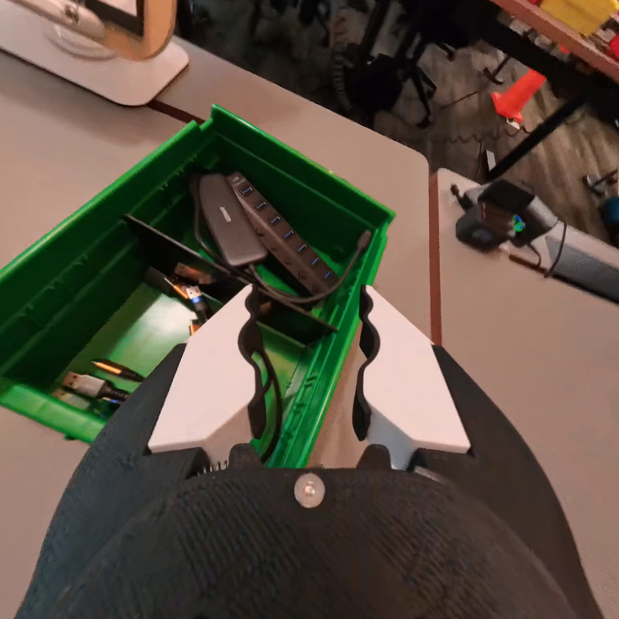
From the spot at pixel [482, 82], how far is the spot at pixel [154, 286]?
[1] 3.745 m [2] 0.793 m [3] 1.723 m
=> [1] 3.745 m
From the spot at pixel [428, 16], how far is the spot at pixel [42, 96]?
[1] 0.534 m [2] 1.759 m [3] 0.969 m [4] 3.193 m
=> [2] 1.759 m
From the spot at pixel [134, 417], how far is the spot at pixel [191, 114]?
[1] 0.225 m [2] 0.453 m
=> [2] 0.453 m
Okay, the spot at pixel [191, 114] versus the spot at pixel [227, 347]: which one's closer to the camera?
[1] the spot at pixel [227, 347] [2] the spot at pixel [191, 114]
=> [1] the spot at pixel [227, 347]
Let me know whether the spot at pixel [154, 286] is farther from the camera than 0.1 m.
[1] Yes [2] No
=> [1] Yes
which of the spot at pixel [42, 96] and the spot at pixel [134, 417] does the camera see from farther away
[1] the spot at pixel [42, 96] [2] the spot at pixel [134, 417]
=> [1] the spot at pixel [42, 96]
From where this photo was taken, how far away is the spot at pixel [428, 16]?
[1] 1.265 m [2] 1.850 m [3] 0.865 m
=> [1] 1.265 m
